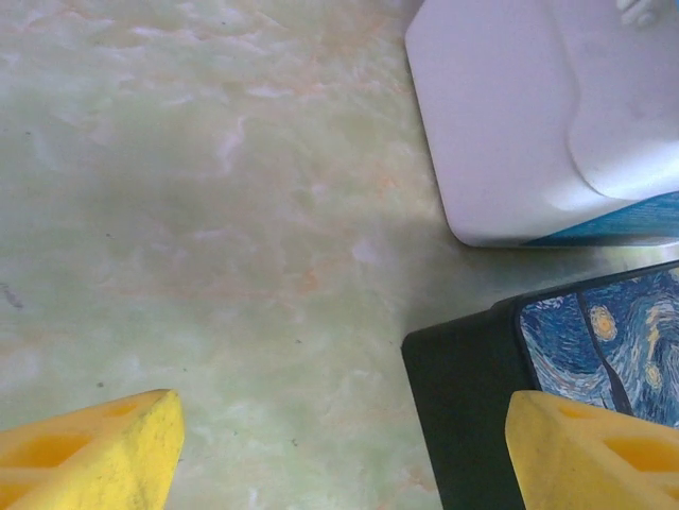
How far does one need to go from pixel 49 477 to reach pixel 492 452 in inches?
6.99

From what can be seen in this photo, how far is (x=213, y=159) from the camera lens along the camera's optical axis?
22.8 centimetres

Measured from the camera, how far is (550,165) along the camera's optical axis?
20.6 cm

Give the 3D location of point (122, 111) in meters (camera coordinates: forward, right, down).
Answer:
(0.215, -0.113, -0.075)

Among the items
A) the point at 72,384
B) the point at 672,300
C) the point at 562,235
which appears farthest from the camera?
the point at 562,235

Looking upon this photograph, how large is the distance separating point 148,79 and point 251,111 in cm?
5.8

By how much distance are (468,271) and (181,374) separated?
7.55 inches

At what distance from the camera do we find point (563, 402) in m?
0.083

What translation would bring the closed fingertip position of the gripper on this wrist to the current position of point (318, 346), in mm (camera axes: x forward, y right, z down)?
(125, -12, 19)

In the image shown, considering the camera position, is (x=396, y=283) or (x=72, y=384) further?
(x=396, y=283)

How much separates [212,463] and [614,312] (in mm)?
201

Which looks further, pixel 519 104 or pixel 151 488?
pixel 519 104

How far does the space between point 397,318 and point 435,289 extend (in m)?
0.037

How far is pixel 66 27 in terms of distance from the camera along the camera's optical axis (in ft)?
0.709

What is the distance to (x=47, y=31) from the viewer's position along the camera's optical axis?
211mm

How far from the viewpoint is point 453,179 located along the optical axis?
0.899 feet

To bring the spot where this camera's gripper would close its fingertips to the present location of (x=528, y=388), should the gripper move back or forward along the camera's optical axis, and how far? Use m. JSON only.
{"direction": "forward", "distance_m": 0.070}

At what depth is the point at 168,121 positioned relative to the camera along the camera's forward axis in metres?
0.224

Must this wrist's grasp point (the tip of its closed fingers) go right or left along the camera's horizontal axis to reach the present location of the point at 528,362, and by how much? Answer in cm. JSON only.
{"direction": "right", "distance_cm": 7.6}

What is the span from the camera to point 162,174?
0.213 m

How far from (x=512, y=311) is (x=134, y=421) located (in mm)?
148

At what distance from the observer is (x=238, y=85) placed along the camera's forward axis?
0.251 metres

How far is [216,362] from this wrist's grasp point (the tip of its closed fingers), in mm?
118

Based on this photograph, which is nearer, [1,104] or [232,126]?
[1,104]

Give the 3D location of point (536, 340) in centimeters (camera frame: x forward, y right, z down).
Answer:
(17.3, 8.2, 3.6)

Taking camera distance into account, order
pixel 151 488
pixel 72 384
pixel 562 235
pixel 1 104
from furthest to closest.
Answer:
pixel 562 235 > pixel 1 104 > pixel 72 384 > pixel 151 488

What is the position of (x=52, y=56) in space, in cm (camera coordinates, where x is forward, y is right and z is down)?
(20.8, -14.5, -10.0)
